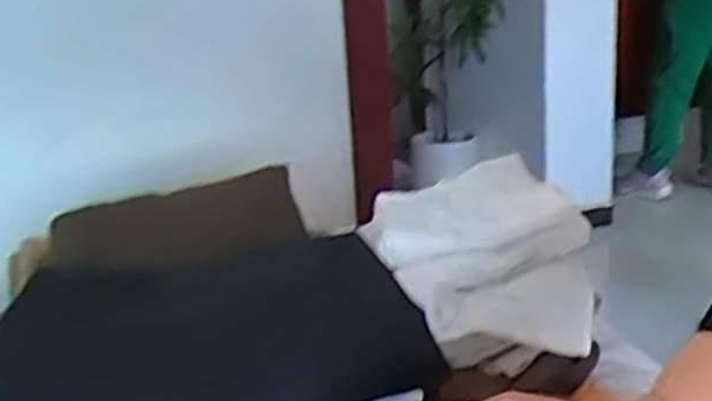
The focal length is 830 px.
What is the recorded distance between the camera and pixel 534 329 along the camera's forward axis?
0.650 m

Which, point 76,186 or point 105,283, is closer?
point 105,283

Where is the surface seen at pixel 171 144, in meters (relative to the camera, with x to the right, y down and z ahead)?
(-0.264, -0.080, 1.186)

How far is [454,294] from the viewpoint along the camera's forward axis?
2.125 feet

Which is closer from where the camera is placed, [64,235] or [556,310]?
[556,310]

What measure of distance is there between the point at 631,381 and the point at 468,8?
2.278m

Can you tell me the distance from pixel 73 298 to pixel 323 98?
0.942 metres

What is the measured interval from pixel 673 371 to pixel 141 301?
0.317 metres

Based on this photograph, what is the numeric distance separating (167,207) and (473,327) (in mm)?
309

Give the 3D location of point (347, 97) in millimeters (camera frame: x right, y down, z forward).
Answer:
(-14, -184, 1469)

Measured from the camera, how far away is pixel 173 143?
1188 mm

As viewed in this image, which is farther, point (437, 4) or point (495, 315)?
point (437, 4)

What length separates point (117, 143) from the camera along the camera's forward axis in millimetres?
1109

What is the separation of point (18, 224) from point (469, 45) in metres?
2.046

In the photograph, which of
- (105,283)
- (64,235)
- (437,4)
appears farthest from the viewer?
(437,4)

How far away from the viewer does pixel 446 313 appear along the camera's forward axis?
64.1cm

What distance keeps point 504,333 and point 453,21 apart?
232.2 cm

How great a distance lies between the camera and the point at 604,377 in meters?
0.694

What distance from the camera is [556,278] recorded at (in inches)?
26.84

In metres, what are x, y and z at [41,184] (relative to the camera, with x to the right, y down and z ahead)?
(-0.413, -0.021, 1.088)

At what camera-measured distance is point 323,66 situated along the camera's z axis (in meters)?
1.352

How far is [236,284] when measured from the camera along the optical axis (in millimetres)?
533

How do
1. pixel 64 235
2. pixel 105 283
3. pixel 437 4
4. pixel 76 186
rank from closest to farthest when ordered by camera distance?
pixel 105 283 < pixel 64 235 < pixel 76 186 < pixel 437 4
